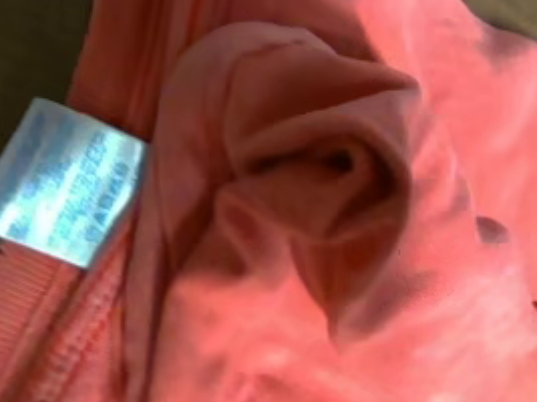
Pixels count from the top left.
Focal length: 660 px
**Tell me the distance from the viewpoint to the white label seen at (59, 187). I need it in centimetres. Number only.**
14.3

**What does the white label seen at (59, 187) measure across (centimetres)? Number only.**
2.9

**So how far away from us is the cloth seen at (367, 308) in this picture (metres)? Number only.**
0.150

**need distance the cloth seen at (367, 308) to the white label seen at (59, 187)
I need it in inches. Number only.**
2.9

